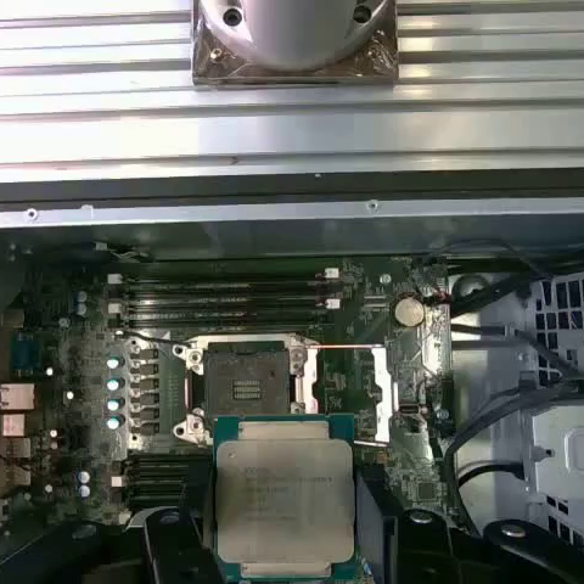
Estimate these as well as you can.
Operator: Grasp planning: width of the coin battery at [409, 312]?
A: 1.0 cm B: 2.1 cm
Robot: B
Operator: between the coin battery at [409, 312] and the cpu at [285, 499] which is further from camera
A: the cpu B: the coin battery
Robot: B
